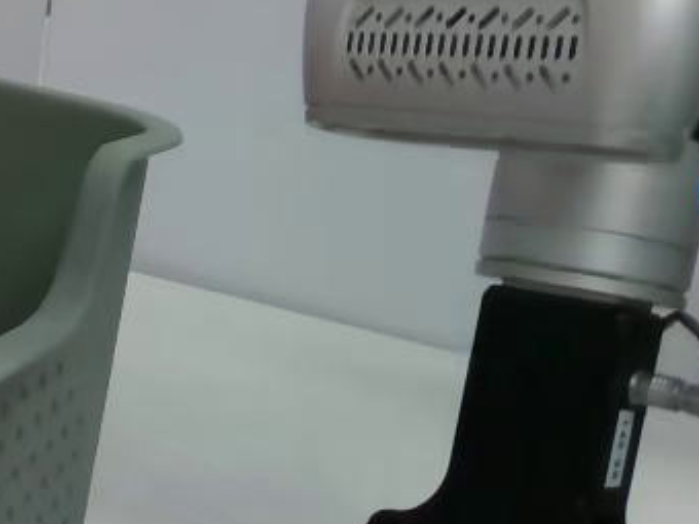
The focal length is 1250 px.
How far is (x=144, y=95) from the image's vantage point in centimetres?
89.0

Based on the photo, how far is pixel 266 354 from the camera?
2.534ft

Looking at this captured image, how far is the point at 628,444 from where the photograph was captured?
30.6 centimetres

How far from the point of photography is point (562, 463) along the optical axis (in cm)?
30.2

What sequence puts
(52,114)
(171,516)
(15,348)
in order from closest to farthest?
(15,348) < (52,114) < (171,516)

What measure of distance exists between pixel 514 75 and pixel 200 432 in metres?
0.39

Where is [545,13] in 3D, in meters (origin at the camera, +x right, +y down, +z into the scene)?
(0.041, -0.052, 0.273)

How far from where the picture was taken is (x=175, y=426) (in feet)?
2.08

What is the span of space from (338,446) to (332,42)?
0.38m

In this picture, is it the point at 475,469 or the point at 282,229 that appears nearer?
the point at 475,469

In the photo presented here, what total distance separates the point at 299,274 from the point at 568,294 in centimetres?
59.4

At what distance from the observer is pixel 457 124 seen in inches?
11.23

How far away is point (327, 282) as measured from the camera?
2.902ft

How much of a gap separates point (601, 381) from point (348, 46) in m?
0.10

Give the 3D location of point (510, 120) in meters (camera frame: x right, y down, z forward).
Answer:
(0.035, -0.031, 0.279)

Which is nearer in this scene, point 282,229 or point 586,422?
point 586,422

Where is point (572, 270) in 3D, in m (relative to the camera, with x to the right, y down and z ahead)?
(0.052, 0.002, 0.299)

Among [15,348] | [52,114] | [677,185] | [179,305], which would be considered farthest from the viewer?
[179,305]

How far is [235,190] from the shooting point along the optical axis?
34.95 inches

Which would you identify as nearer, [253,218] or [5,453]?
[5,453]

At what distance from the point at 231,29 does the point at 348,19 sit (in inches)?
23.11

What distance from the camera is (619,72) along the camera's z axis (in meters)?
0.27

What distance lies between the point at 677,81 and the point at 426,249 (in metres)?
0.60
